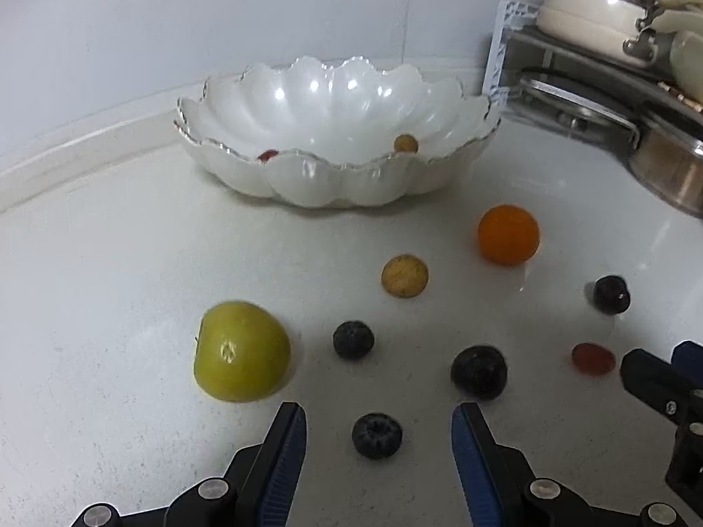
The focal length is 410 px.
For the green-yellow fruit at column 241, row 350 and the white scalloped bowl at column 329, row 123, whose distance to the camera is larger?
the white scalloped bowl
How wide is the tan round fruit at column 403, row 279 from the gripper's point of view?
2.7 cm
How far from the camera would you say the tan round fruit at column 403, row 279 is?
23.8 cm
